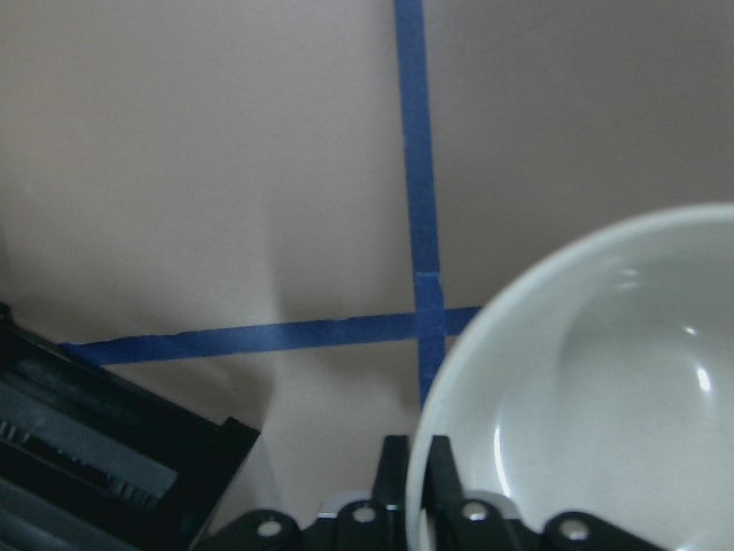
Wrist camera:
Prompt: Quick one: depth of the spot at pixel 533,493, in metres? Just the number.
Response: 0.197

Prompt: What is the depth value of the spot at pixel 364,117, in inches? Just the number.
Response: 7.4

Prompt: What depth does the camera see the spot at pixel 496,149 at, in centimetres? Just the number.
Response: 18.7

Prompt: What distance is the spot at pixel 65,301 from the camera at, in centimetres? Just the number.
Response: 19.7

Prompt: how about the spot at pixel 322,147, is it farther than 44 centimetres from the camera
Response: No.

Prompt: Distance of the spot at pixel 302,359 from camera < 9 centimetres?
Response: No.

